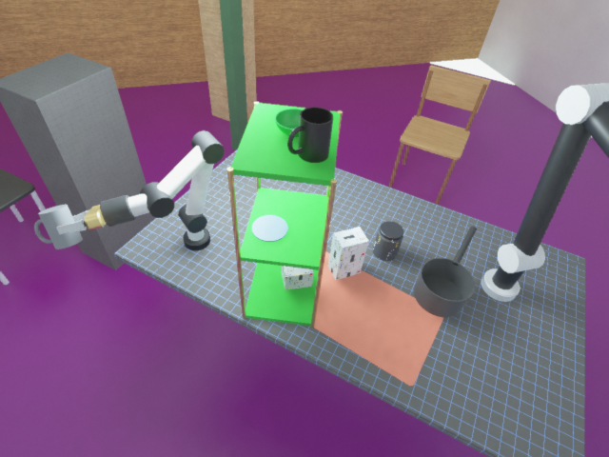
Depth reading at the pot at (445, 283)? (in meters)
1.32 m from the camera.
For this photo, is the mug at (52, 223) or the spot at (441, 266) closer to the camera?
The mug at (52, 223) is nearer the lens.
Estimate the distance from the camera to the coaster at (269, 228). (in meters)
1.04 m, roughly.
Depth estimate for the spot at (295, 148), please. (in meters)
I'd estimate 0.84 m.
